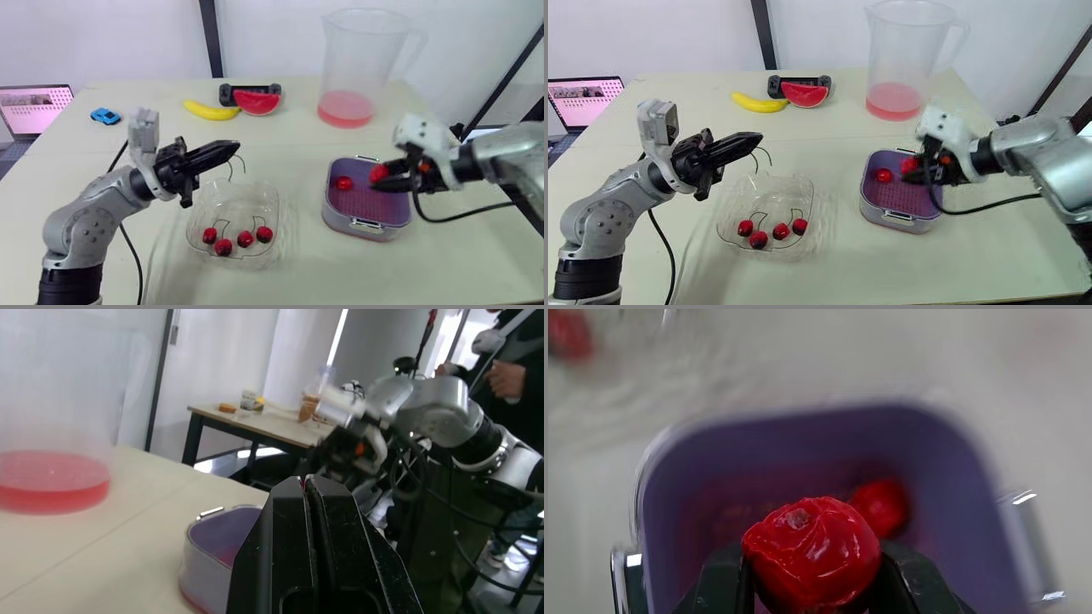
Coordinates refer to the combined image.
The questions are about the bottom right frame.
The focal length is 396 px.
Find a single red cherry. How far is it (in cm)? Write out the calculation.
Location: (812, 562)
Opposite edges: (763, 601), (869, 526)
Size in pixels = sqrt((869 - 763)**2 + (601 - 526)**2) = 130 px
Real size ~ 2.7 cm
Distance = focal length * real size / size in pixels = 396 * 2.7 / 130 = 8.2 cm
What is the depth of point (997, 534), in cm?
16.0
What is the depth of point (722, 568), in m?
0.075
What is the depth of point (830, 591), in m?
0.074
